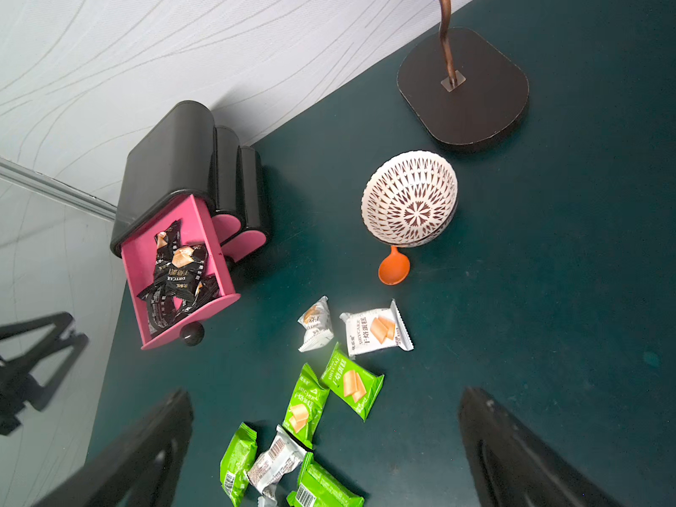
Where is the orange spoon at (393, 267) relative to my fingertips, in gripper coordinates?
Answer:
Right by 97 millimetres / down by 98 millimetres / forward by 258 millimetres.
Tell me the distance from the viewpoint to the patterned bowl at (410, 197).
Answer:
About 376 millimetres.
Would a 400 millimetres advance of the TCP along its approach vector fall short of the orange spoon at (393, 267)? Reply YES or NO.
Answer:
NO.
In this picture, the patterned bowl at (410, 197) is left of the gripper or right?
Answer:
Right.
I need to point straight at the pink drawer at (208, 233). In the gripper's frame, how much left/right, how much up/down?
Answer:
Left by 158 millimetres / down by 74 millimetres.
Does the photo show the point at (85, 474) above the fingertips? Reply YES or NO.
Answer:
NO.
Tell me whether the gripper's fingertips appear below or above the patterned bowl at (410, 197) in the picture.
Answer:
Below.
